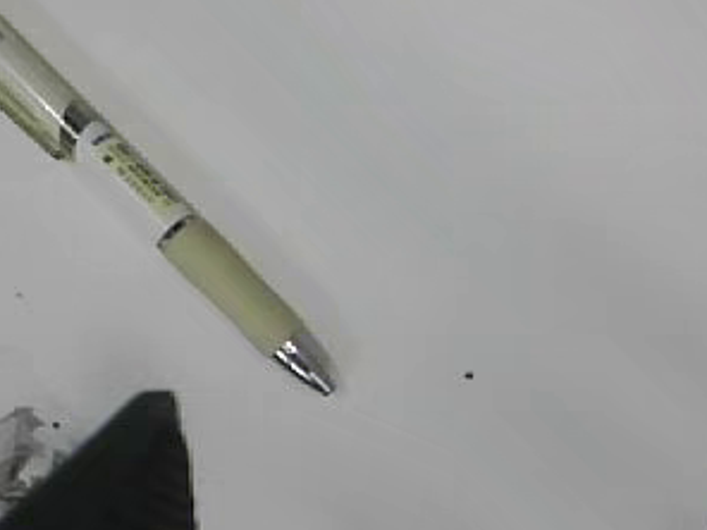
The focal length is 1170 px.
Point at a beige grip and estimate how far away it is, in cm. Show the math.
Location: (197, 249)
Edge pixels: (178, 230), (288, 340)
Span in the image = sqrt((288 - 178)^2 + (340 - 230)^2) = 156 px
Physical span ≈ 3.7 cm
Distance = focal length * physical span / span in the image = 1170 * 3.7 / 156 = 27.8 cm
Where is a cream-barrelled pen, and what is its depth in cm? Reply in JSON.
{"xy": [15, 77], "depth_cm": 28.8}
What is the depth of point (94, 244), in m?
0.292
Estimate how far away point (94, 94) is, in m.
0.297
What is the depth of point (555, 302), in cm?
28.7
